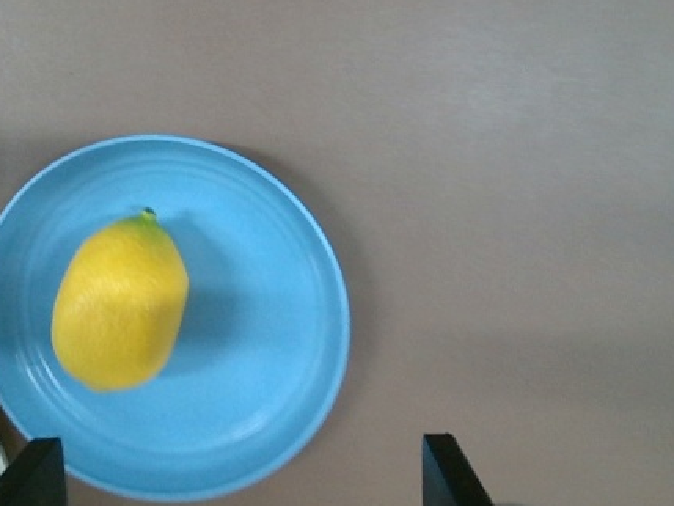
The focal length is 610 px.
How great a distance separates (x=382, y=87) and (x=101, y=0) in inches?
6.08

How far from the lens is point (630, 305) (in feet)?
1.120

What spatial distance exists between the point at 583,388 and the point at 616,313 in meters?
0.045

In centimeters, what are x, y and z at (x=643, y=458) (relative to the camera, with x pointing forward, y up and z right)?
(35.8, -11.4, 17.0)

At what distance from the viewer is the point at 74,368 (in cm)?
27.9

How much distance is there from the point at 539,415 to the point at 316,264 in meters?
0.153

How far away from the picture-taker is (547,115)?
321 millimetres

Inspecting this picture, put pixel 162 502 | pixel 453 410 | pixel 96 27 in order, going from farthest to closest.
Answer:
1. pixel 453 410
2. pixel 162 502
3. pixel 96 27

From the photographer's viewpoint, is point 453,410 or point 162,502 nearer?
point 162,502

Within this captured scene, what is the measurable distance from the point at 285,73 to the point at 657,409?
0.274 metres

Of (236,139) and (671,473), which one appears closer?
(236,139)

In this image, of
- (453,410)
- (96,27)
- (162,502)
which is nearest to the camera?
(96,27)

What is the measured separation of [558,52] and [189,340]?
0.807 ft

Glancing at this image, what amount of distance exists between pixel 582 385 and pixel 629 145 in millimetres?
132

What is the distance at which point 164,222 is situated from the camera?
12.56 inches

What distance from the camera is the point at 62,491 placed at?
0.477ft

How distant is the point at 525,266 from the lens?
1.102ft

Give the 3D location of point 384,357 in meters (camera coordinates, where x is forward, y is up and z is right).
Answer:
(0.344, -0.057, 0.025)

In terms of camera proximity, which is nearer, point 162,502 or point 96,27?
point 96,27

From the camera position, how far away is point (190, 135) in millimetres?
318

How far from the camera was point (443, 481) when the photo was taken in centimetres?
13.2

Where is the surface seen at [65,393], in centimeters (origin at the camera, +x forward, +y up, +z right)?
(33.0, -7.8, -15.1)

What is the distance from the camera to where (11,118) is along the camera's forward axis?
0.312 metres
